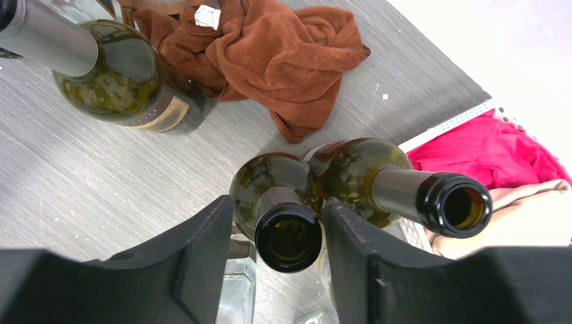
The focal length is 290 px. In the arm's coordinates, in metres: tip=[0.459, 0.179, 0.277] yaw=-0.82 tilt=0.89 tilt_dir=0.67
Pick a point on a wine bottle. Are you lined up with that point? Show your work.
Wine bottle: at (118, 81)
Spot straight below the gripper: (276, 200)
Error right in the picture ≈ -0.102 m
Error up in the picture ≈ 0.076 m
Picture right, in the arm's axes = (cos(yaw), sin(yaw)) = (cos(-0.82), sin(-0.82)) = (0.682, -0.731)
Picture up, in the arm's axes = (-sin(yaw), cos(yaw)) = (0.731, 0.682)
Move = error right × picture right + error up × picture up = -0.102 × (0.682, -0.731) + 0.076 × (0.731, 0.682) = (-0.014, 0.126) m
Target = tip + move = (0.459, 0.179) + (-0.014, 0.126) = (0.445, 0.305) m
Distance to move = √((-0.014)² + 0.126²) = 0.127 m
Lined up (within 0.02 m)? 0.127 ≥ 0.02, so no
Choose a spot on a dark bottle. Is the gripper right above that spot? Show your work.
Dark bottle: at (368, 177)
Spot straight below the gripper: (276, 200)
Error right in the picture ≈ 0.066 m
Error up in the picture ≈ 0.011 m
Picture right, in the arm's axes = (cos(yaw), sin(yaw)) = (cos(-0.82), sin(-0.82)) = (0.682, -0.731)
Picture up, in the arm's axes = (-sin(yaw), cos(yaw)) = (0.731, 0.682)
Move = error right × picture right + error up × picture up = 0.066 × (0.682, -0.731) + 0.011 × (0.731, 0.682) = (0.053, -0.041) m
Target = tip + move = (0.459, 0.179) + (0.053, -0.041) = (0.512, 0.138) m
Distance to move = √(0.053² + (-0.041)²) = 0.067 m
Lined up (within 0.02 m)? 0.067 ≥ 0.02, so no
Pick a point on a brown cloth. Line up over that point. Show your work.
Brown cloth: at (274, 57)
Spot straight below the gripper: (276, 200)
Error right in the picture ≈ 0.015 m
Error up in the picture ≈ 0.150 m
Picture right, in the arm's axes = (cos(yaw), sin(yaw)) = (cos(-0.82), sin(-0.82)) = (0.682, -0.731)
Picture up, in the arm's axes = (-sin(yaw), cos(yaw)) = (0.731, 0.682)
Move = error right × picture right + error up × picture up = 0.015 × (0.682, -0.731) + 0.150 × (0.731, 0.682) = (0.120, 0.091) m
Target = tip + move = (0.459, 0.179) + (0.120, 0.091) = (0.579, 0.270) m
Distance to move = √(0.120² + 0.091²) = 0.151 m
Lined up to begin with (within 0.02 m)? 0.151 ≥ 0.02, so no
